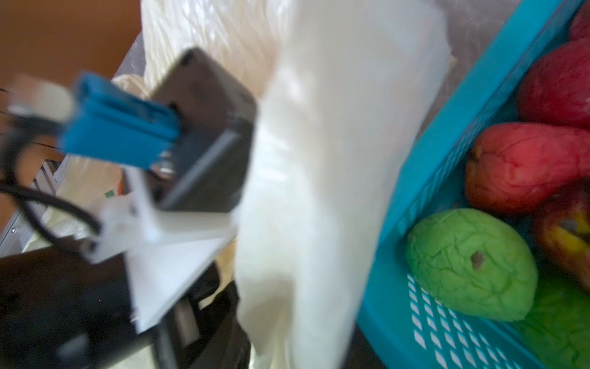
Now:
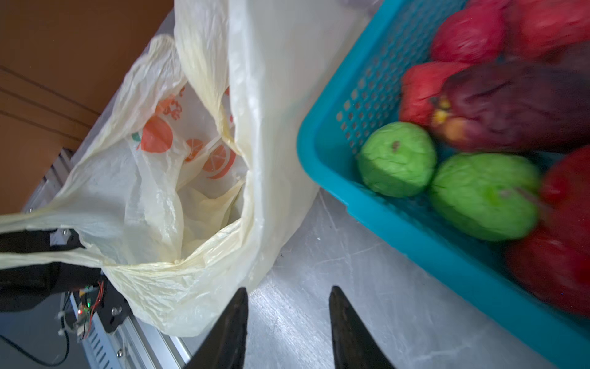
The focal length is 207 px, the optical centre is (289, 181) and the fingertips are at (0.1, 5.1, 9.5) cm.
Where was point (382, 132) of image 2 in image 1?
[453, 229]
